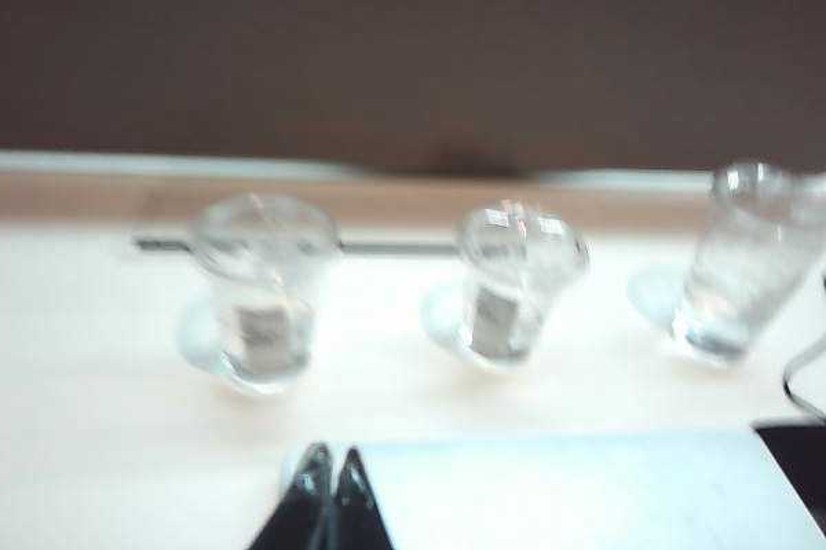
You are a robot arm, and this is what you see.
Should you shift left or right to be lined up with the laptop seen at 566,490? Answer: right
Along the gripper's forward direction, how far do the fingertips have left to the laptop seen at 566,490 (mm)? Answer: 200
